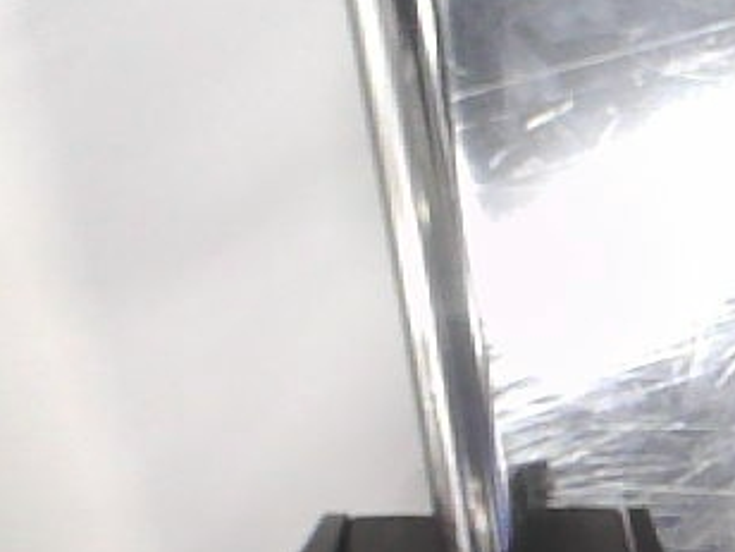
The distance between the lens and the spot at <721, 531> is 0.168 meters.
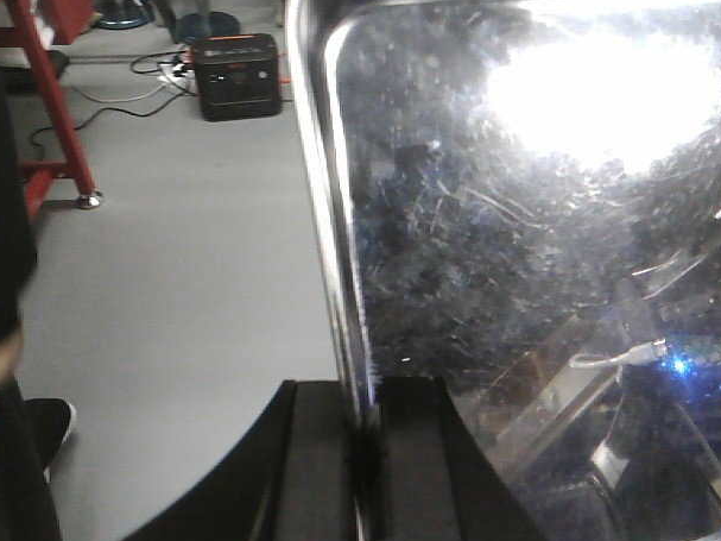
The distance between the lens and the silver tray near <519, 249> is 0.158 meters.
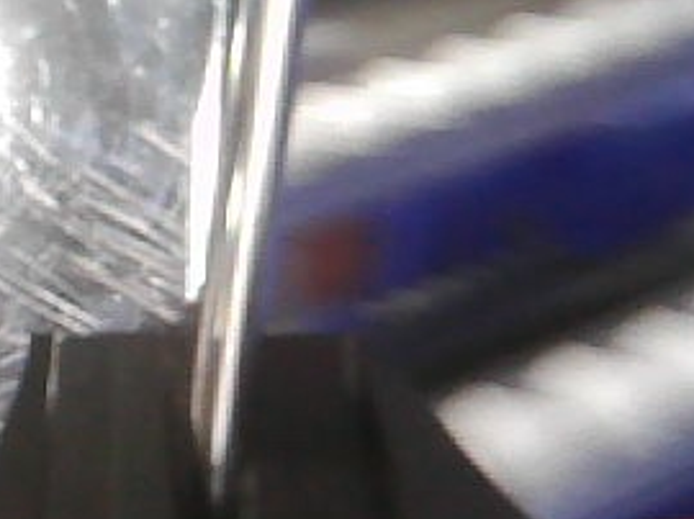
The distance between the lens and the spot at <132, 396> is 0.101 meters.
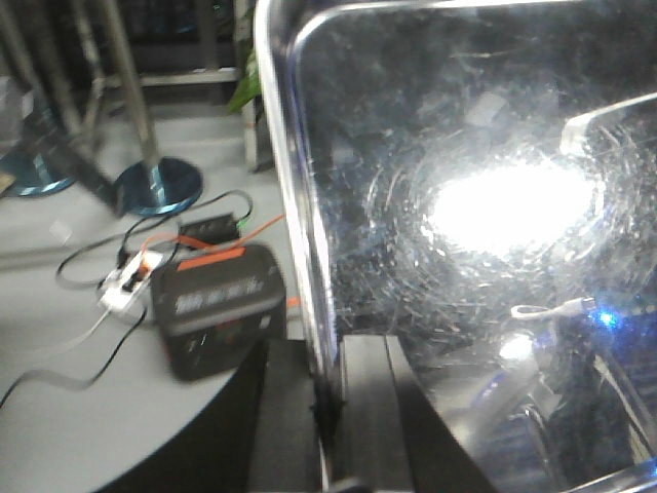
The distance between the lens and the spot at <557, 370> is 0.184 meters.
